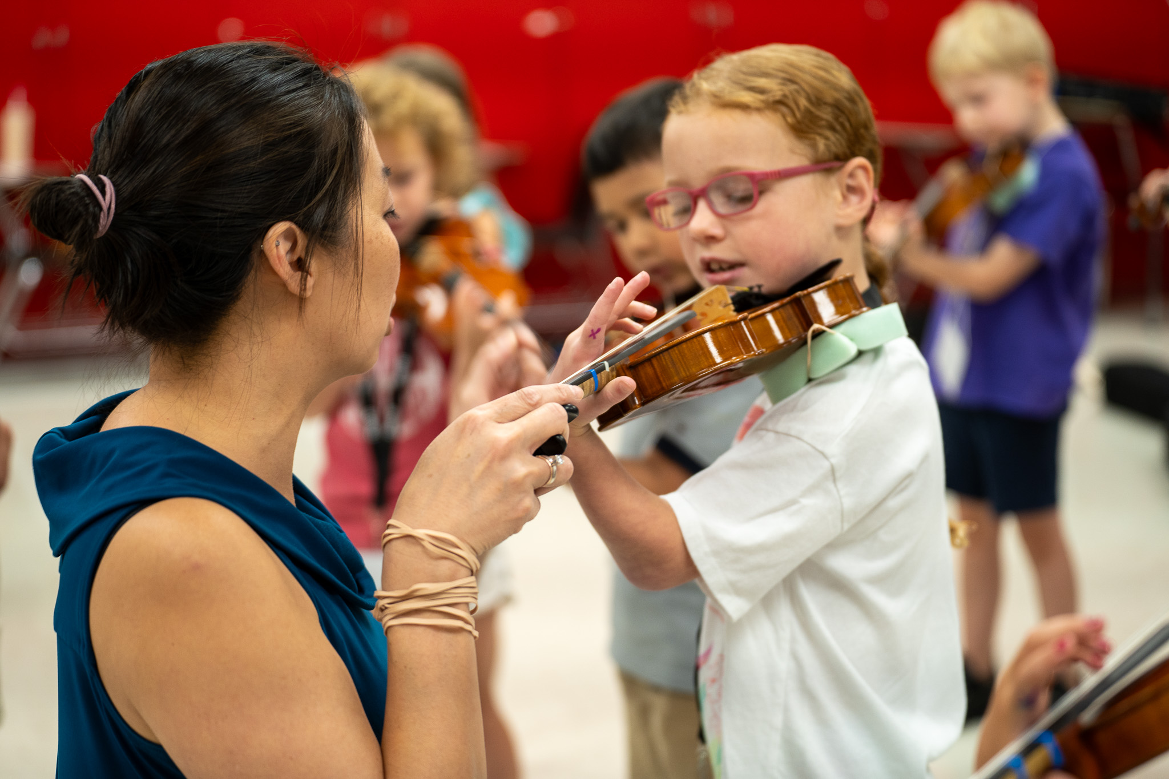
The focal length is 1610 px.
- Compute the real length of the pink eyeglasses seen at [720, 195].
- Tip to tip, the pink eyeglasses seen at [720, 195] measures about 6.0 inches.
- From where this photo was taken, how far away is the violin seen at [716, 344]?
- The camera sees the violin seen at [716, 344] at a depth of 44.9 inches.
